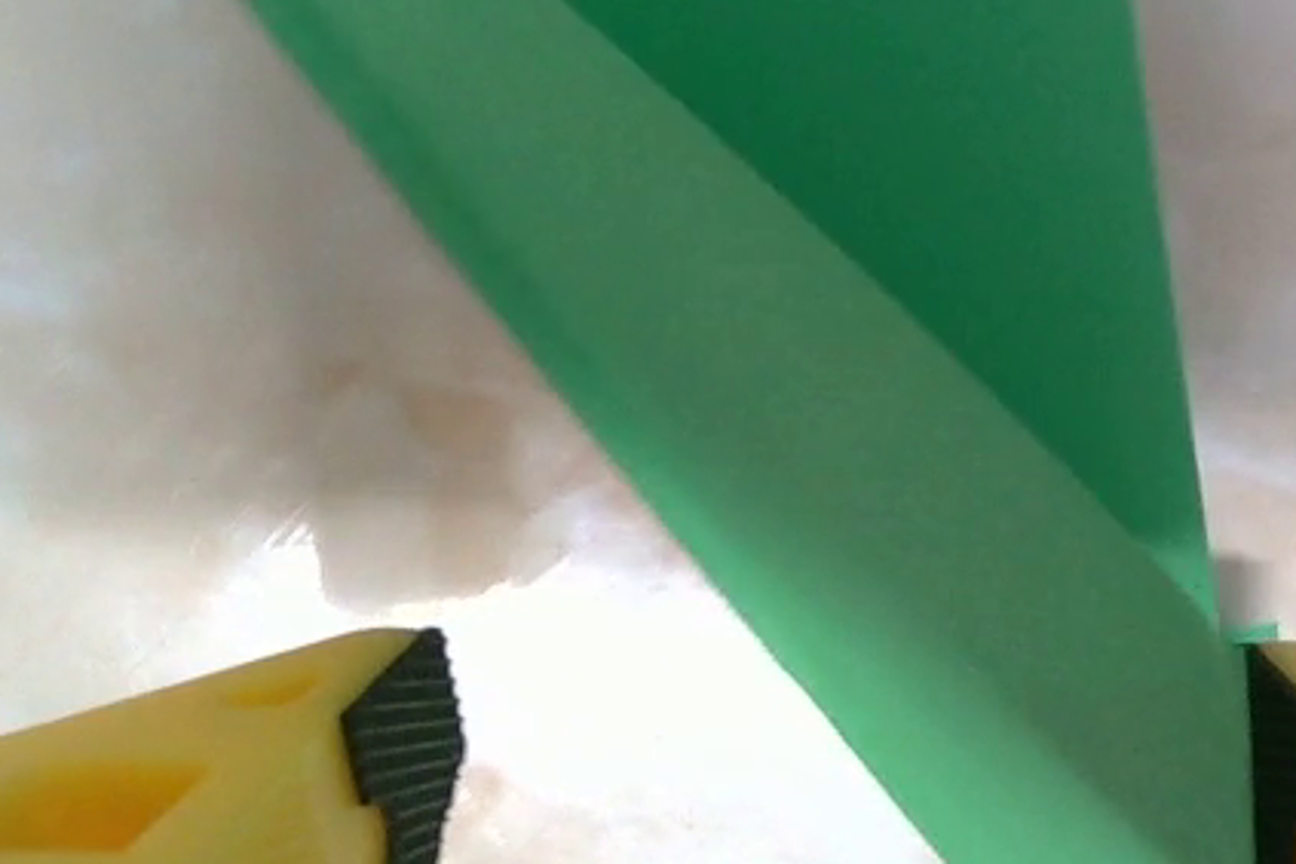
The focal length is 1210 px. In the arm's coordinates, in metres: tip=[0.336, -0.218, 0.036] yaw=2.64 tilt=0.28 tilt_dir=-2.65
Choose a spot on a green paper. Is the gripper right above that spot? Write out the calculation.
Green paper: at (813, 369)
Going straight down, the gripper lands at: (820, 616)
Gap right in the picture ~ -0.001 m
Gap up in the picture ~ 0.023 m
Picture right, in the arm's axes = (cos(yaw), sin(yaw)) = (cos(2.64), sin(2.64)) = (-0.877, 0.481)
Picture up, in the arm's axes = (-sin(yaw), cos(yaw)) = (-0.481, -0.877)
Move = gap right * picture right + gap up * picture up = -0.001 * (-0.877, 0.481) + 0.023 * (-0.481, -0.877) = (-0.010, -0.021) m
Goal = tip + move = (0.336, -0.218) + (-0.010, -0.021) = (0.326, -0.239) m
Distance to move = sqrt((-0.010)**2 + (-0.021)**2) = 0.023 m
Lined up (within 0.02 m)? 0.023 >= 0.02, so no
